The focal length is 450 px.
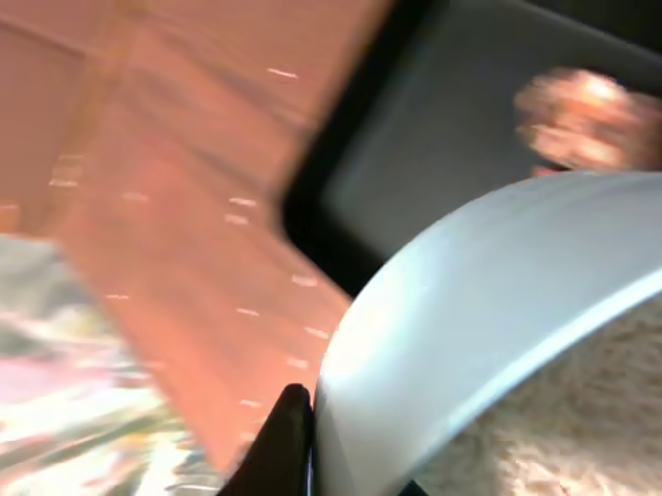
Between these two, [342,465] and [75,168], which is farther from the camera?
[75,168]

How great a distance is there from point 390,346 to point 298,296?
0.781 feet

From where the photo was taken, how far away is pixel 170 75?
0.388 metres

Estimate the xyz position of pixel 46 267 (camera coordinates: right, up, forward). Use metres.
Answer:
(-0.351, -0.024, 0.540)

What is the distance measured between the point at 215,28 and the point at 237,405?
0.986 ft

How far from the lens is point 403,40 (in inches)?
10.27

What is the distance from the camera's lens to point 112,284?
16.83 inches

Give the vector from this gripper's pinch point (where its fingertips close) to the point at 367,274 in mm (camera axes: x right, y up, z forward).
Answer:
(26, 17, 185)

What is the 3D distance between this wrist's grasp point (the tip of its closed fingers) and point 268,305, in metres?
0.232

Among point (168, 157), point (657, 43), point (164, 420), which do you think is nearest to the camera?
point (657, 43)

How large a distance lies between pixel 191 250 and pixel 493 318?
33.7 cm

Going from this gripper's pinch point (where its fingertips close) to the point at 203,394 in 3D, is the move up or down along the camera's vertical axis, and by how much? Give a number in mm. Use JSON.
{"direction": "down", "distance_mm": 84}

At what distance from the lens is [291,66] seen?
1.047 ft

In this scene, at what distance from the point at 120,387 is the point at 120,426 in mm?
127

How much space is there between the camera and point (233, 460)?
339 millimetres

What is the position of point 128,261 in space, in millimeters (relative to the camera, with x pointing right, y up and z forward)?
(-190, -12, 414)

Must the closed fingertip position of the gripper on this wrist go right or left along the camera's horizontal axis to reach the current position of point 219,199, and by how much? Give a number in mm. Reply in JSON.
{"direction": "left", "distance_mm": 85}

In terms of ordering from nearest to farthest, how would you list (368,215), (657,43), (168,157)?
1. (657,43)
2. (368,215)
3. (168,157)

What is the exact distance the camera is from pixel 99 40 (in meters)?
0.423

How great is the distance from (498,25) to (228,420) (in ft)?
1.053

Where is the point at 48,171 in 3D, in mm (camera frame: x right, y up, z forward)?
(-298, 81, 462)

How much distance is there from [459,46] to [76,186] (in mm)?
407

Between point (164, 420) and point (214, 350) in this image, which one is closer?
point (214, 350)

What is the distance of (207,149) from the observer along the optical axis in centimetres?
36.1

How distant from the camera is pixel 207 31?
0.366 m

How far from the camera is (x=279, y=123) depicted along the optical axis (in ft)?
1.059
